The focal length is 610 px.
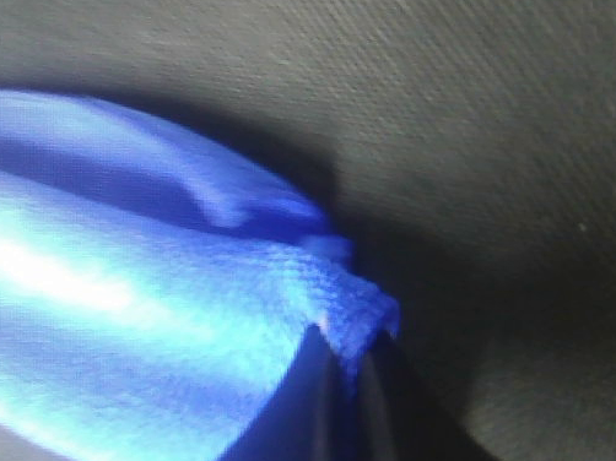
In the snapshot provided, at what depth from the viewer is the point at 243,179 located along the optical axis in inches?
5.35

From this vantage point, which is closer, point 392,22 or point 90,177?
point 392,22

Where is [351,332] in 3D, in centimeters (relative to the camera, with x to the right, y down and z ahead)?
(0.8, 1.8, 11.1)

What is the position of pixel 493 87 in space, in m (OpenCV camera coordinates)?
(0.033, -0.025, 0.106)

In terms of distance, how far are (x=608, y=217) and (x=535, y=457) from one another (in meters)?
0.053

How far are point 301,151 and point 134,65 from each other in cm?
4.9

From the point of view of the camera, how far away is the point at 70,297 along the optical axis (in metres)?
0.169

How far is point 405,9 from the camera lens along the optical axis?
0.361ft

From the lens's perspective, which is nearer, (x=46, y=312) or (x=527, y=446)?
(x=527, y=446)

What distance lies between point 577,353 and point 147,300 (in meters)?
0.099

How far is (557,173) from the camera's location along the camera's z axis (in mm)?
106

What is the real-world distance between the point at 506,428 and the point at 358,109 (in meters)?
0.072

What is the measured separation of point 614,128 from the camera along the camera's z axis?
0.099 metres

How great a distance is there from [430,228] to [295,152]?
0.034m

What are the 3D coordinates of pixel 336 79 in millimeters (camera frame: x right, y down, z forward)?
(6, -30, 121)

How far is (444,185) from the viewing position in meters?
0.117

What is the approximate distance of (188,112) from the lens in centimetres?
14.4

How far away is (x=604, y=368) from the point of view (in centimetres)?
11.2

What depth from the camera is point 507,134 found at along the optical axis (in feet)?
0.354

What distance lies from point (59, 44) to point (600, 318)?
14.1 centimetres
